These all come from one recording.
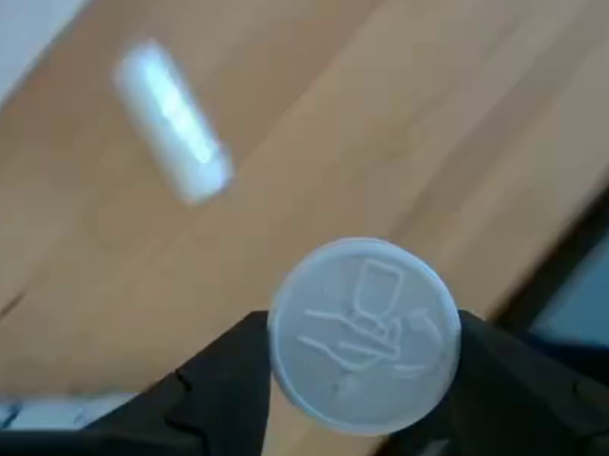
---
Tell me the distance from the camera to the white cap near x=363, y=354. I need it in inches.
3.8

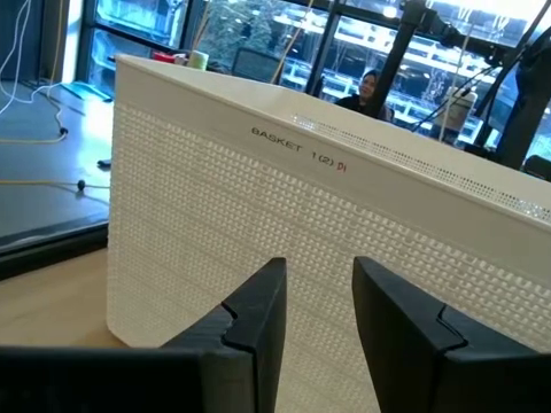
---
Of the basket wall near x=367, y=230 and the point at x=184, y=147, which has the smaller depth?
basket wall near x=367, y=230

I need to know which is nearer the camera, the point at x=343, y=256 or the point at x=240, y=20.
point at x=343, y=256

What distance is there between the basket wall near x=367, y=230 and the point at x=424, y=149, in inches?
11.3

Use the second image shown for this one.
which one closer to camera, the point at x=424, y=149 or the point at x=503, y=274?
point at x=503, y=274

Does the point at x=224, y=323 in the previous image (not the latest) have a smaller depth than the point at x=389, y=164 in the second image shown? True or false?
false

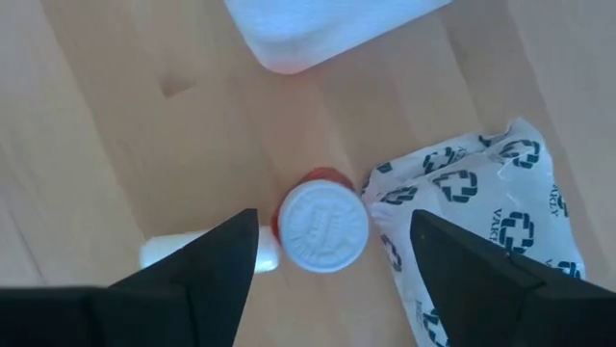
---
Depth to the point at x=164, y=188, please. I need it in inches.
7.6

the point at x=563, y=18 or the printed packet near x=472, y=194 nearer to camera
printed packet near x=472, y=194

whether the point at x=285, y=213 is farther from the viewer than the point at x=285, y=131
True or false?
false

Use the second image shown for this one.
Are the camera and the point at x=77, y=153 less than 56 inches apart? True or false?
false

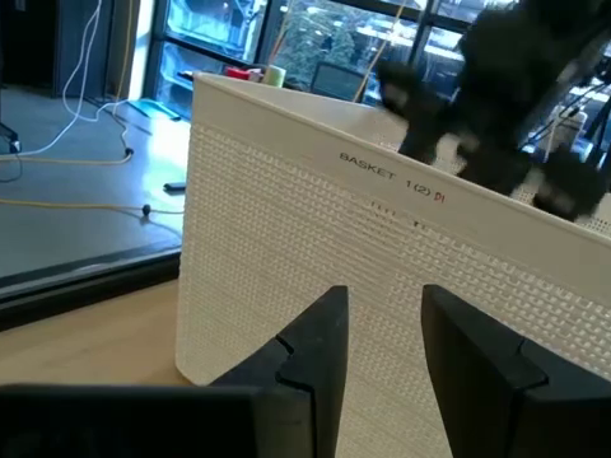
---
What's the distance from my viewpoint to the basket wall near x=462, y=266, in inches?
7.0

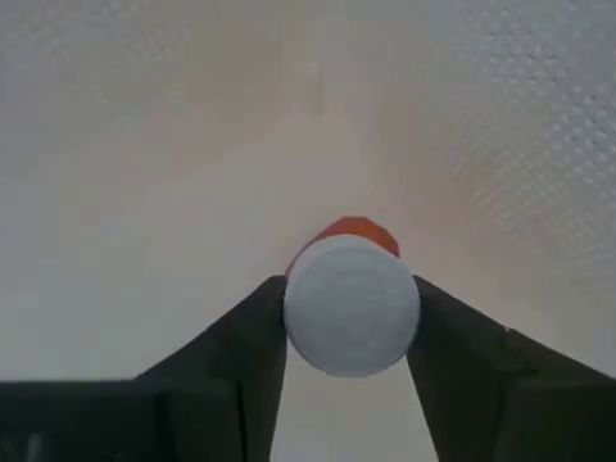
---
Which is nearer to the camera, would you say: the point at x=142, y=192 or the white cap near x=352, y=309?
white cap near x=352, y=309

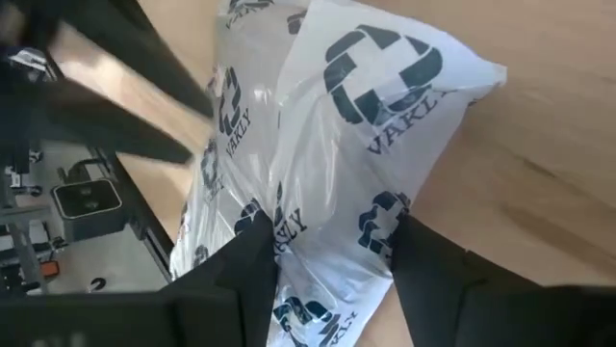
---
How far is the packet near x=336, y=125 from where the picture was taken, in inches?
3.2

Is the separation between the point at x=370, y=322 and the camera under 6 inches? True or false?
true

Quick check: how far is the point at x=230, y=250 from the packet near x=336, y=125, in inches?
1.6

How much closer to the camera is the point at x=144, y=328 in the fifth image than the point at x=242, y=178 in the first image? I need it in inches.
4.2

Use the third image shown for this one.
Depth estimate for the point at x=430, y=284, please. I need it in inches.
3.6

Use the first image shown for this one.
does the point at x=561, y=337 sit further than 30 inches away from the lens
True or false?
false

